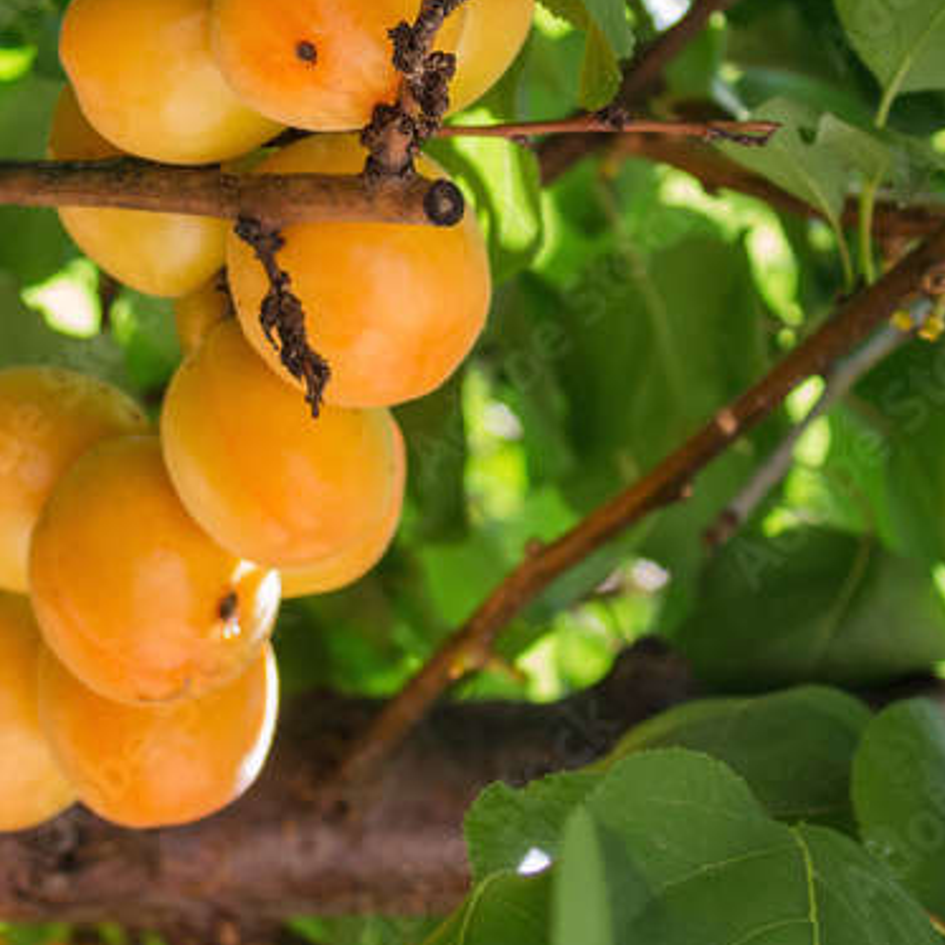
(1) The yellow apricot seen at column 143, row 583 less wide than 3 cm?
Solution: No.
(2) The ripe apricot seen at column 371, row 290 less wide than 7 cm?
Solution: Yes.
(3) What's the depth of the yellow apricot seen at column 143, row 583 in this frame in cm? No need to be exact.
Solution: 36 cm.
